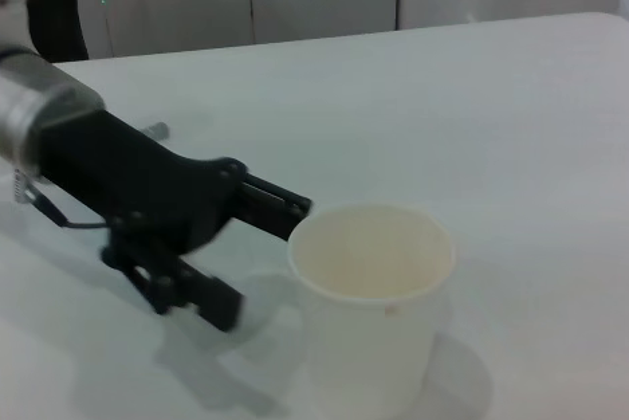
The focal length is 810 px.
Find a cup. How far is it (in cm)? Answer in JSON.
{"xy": [373, 310], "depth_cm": 32.7}
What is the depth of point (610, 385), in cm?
41.2
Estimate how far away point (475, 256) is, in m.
0.498
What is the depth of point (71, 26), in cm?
134.2
